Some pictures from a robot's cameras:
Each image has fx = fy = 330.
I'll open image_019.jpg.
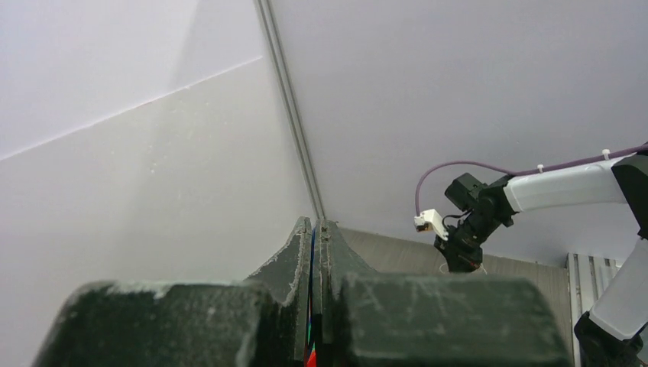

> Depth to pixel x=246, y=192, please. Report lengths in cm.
88.2cm
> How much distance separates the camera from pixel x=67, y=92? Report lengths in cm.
51.8cm
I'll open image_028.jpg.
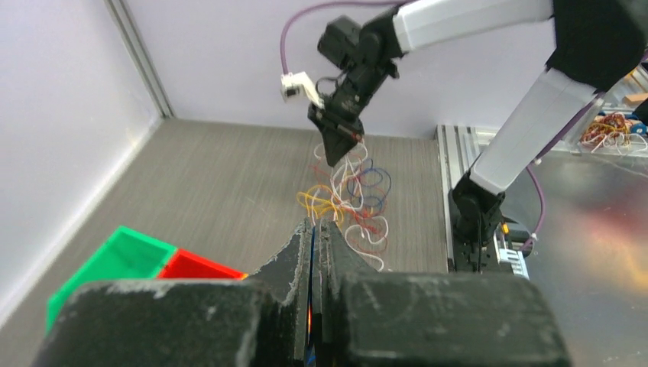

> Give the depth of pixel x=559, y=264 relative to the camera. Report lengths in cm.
56.0cm
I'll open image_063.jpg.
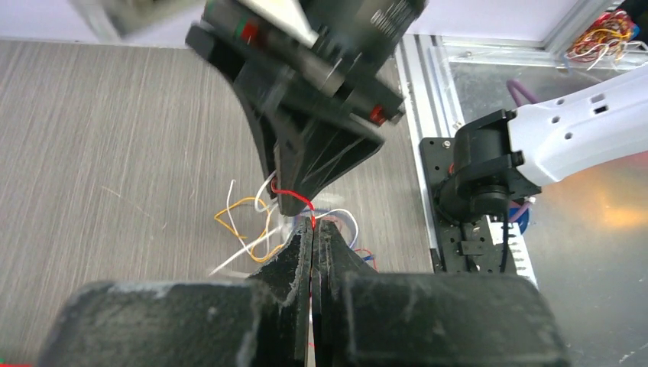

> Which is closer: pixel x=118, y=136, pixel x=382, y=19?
Pixel x=382, y=19
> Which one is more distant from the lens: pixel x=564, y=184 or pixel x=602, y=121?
Pixel x=564, y=184
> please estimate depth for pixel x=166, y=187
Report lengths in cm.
40.7cm
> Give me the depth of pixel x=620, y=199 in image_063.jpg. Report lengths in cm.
47.5cm
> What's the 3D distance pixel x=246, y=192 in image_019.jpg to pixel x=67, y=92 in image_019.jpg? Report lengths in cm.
44.7cm
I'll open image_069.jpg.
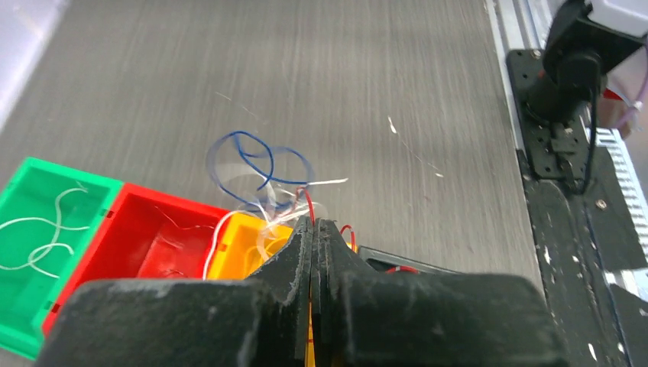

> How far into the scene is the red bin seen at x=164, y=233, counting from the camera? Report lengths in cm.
38.6cm
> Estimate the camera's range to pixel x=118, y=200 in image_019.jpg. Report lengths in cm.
60.5cm
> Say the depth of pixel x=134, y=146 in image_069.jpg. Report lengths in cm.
44.5cm
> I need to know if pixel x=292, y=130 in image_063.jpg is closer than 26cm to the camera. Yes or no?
Yes
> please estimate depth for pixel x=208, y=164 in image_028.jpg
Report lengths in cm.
75.6cm
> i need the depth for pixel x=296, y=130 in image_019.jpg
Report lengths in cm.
102.4cm
